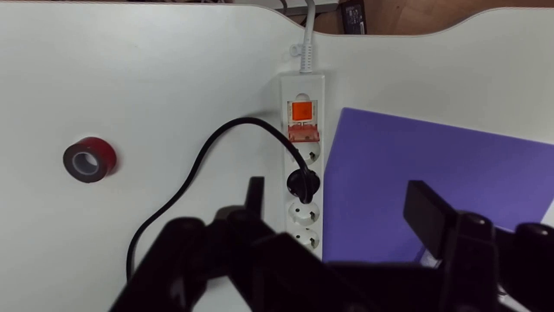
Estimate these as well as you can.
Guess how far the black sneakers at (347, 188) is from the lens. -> I can't spot any black sneakers.
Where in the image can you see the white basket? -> I can't see the white basket here.
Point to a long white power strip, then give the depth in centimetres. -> (303, 84), 34.2 centimeters
